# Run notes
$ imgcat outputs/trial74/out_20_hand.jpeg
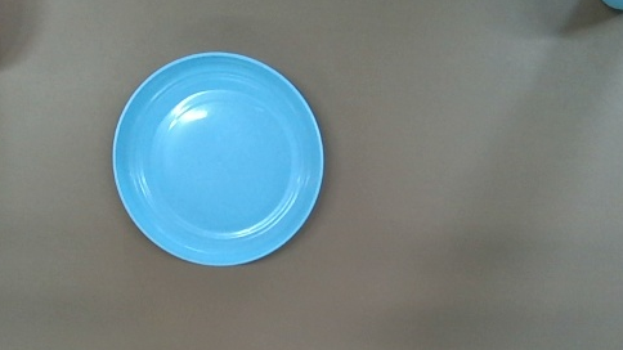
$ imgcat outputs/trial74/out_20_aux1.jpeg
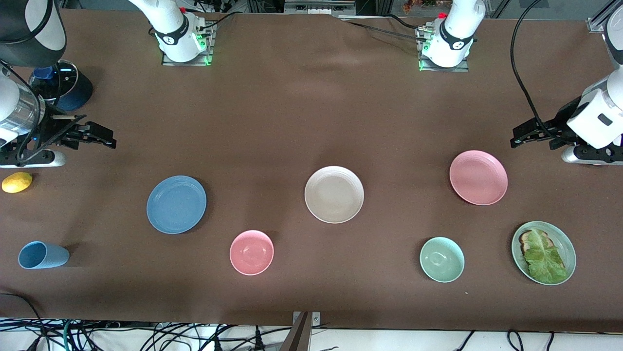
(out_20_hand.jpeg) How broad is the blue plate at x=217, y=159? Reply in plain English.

roughly 20.1 cm

